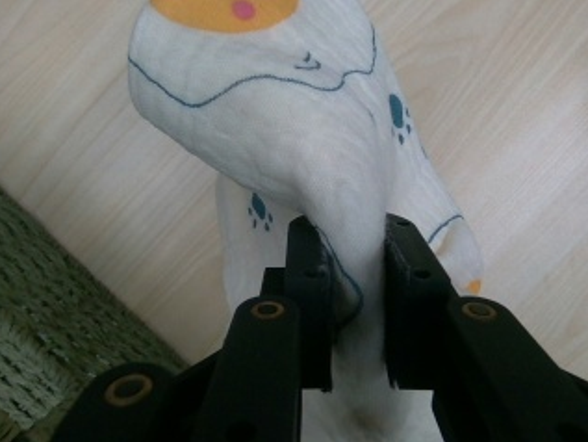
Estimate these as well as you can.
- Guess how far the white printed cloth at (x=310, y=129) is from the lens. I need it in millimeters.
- 89 mm
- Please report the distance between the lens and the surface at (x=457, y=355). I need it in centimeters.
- 6.5 cm
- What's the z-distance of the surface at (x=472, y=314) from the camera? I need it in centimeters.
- 7.0 cm
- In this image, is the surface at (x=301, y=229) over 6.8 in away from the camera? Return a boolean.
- False
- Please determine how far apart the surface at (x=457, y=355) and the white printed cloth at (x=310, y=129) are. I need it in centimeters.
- 5.4 cm
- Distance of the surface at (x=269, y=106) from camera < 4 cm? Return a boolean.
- False
